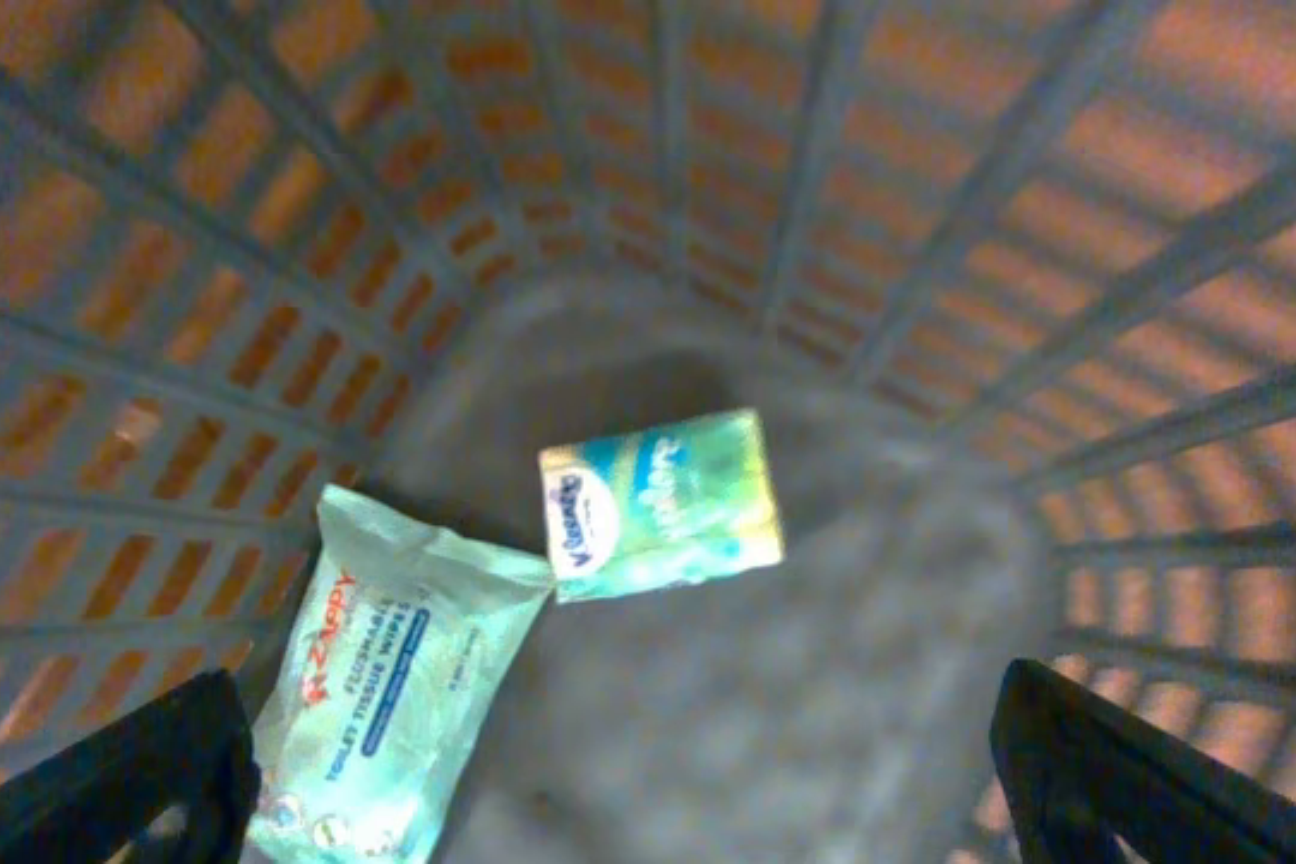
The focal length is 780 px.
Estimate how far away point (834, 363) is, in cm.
25.6
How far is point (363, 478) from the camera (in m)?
0.280
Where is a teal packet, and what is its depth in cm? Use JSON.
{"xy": [423, 598], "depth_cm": 25.9}
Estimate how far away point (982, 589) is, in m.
0.259
